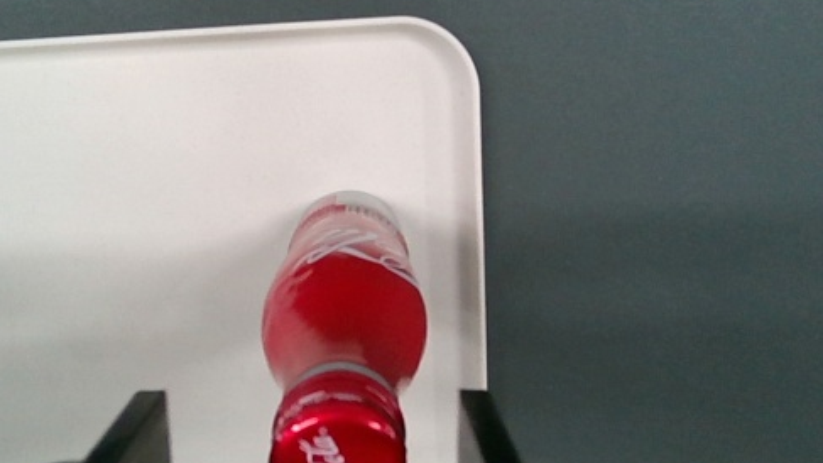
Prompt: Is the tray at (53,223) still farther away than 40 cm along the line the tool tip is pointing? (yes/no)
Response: No

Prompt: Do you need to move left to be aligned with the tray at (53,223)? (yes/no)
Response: Yes

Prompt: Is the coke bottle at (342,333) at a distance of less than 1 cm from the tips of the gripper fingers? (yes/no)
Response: No

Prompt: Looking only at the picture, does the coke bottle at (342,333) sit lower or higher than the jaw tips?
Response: Higher

